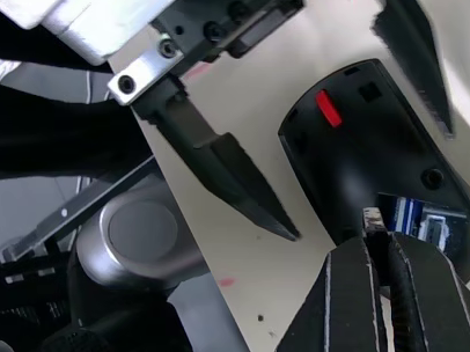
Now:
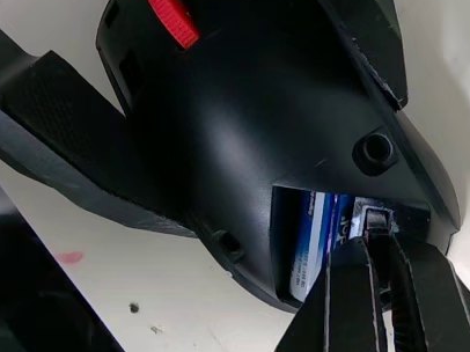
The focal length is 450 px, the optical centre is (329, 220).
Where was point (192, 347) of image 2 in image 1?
hidden
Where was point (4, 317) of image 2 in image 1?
out of view
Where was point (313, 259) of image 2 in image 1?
hidden
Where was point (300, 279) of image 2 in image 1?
hidden
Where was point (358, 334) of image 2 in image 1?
on the gripper
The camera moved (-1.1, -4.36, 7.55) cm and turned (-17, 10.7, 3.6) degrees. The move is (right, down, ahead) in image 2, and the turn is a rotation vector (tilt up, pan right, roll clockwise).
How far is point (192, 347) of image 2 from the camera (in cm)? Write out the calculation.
Same point in image 1: hidden, so can't triangulate
Estimated depth ≈ 14.9 cm
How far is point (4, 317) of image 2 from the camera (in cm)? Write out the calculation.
Same point in image 1: out of view, so can't triangulate
Estimated depth ≈ 25.8 cm
